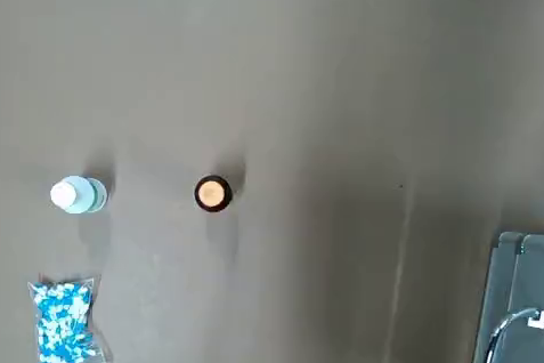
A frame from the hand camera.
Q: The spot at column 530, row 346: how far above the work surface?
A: 0.175 metres.
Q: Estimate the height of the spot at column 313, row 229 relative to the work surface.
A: 0.000 metres.
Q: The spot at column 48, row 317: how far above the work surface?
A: 0.015 metres.
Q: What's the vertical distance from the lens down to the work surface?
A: 0.604 metres.
